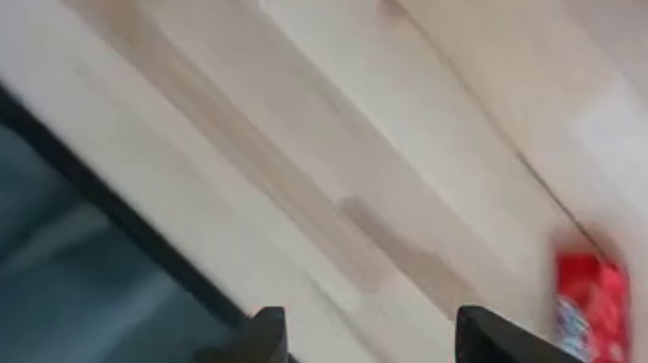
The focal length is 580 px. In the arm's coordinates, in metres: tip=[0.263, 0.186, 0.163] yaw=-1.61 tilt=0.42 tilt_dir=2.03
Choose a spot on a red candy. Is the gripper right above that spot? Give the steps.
Red candy: at (592, 284)
Spot straight below the gripper: (502, 90)
Gap right in the picture ~ 0.052 m
Gap up in the picture ~ -0.076 m
Picture right, in the arm's axes = (cos(yaw), sin(yaw)) = (cos(-1.61), sin(-1.61)) = (-0.039, -0.999)
Picture up, in the arm's axes = (-sin(yaw), cos(yaw)) = (0.999, -0.039)
Move = gap right * picture right + gap up * picture up = 0.052 * (-0.039, -0.999) + (-0.076) * (0.999, -0.039) = (-0.078, -0.049) m
New position = tip + move = (0.263, 0.186) + (-0.078, -0.049) = (0.185, 0.137) m
Length of the move = sqrt((-0.078)**2 + (-0.049)**2) = 0.092 m
Lined up (within 0.02 m)? 0.092 >= 0.02, so no
